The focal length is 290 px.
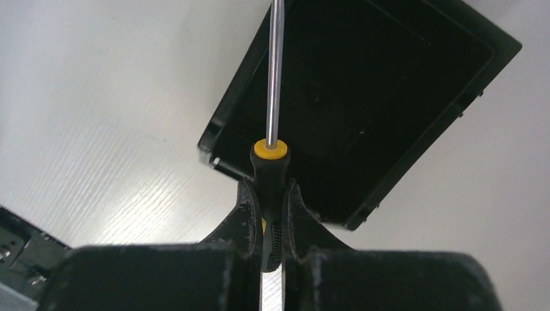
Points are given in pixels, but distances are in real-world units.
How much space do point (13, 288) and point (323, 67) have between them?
467mm

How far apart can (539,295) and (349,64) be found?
0.34 m

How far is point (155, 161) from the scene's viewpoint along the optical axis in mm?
277

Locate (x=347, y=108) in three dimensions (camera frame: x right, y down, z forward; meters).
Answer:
(0.060, -0.039, 0.237)

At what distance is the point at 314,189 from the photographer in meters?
0.25

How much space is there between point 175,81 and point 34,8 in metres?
0.12

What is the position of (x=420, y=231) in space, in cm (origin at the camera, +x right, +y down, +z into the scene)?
(14.8, 7.7, 28.8)

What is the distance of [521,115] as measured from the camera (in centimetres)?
22.9

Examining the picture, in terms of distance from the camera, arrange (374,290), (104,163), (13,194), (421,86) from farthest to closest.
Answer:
(13,194) → (104,163) → (421,86) → (374,290)

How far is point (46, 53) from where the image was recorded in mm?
239

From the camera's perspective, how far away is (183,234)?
1.033 ft

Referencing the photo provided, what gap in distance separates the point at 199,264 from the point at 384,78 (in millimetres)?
226

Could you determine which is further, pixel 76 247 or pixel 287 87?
pixel 76 247

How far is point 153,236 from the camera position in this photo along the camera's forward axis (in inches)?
12.62

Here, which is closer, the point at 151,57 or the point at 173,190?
the point at 151,57

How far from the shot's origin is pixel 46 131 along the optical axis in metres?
0.27

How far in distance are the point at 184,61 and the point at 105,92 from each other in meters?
0.08

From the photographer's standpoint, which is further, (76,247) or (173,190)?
(76,247)

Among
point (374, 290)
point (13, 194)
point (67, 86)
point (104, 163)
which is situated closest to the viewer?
point (374, 290)

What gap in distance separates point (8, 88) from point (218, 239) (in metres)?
0.30

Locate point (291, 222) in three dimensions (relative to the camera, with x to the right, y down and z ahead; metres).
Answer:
(0.005, 0.021, 0.091)

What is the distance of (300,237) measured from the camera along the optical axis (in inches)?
3.09

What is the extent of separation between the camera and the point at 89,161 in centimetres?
28.4
